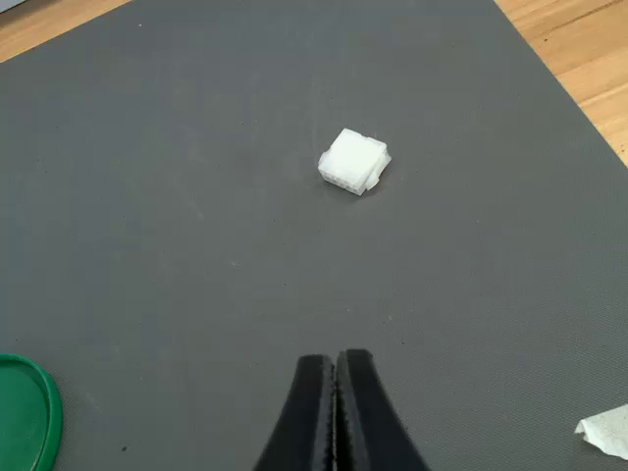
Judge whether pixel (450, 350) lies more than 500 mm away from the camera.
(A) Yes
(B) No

(B)

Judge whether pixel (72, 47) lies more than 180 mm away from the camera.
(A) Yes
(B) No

(A)

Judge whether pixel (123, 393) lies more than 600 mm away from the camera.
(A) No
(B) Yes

(A)

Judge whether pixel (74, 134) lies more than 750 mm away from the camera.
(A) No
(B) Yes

(A)

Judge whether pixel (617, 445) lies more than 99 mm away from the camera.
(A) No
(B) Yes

(B)

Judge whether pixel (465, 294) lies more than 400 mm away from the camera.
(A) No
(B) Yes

(A)

